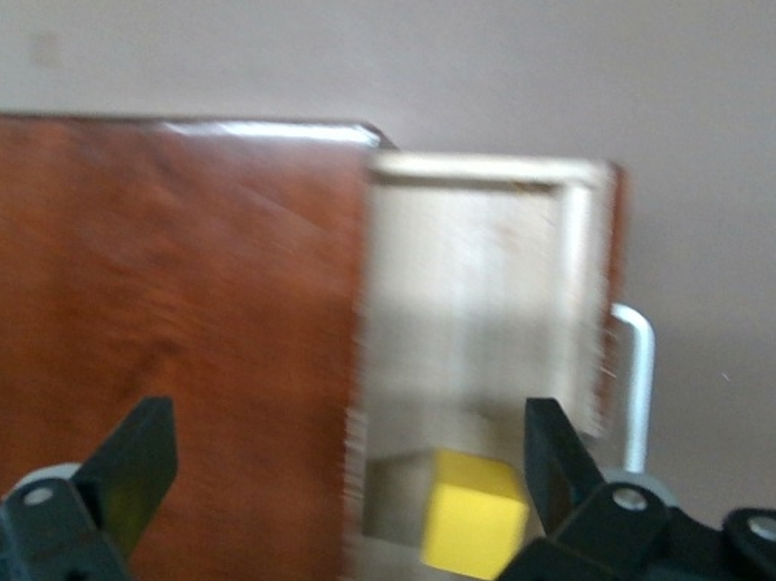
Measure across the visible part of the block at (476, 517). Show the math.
Actual size ≈ 5.2 cm
Edges: (428, 507), (525, 528)
Size in pixels = √((525 - 428)² + (528 - 507)²) = 99 px
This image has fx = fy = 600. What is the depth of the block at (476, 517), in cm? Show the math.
Depth = focal length × actual size / size in pixels = 600 × 5.2 / 99 = 31.5 cm
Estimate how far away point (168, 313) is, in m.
0.31
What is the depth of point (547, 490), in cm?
12.2
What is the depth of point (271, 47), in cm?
50.2
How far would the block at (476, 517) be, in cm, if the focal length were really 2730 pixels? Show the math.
Depth = focal length × actual size / size in pixels = 2730 × 5.2 / 99 = 143.4 cm
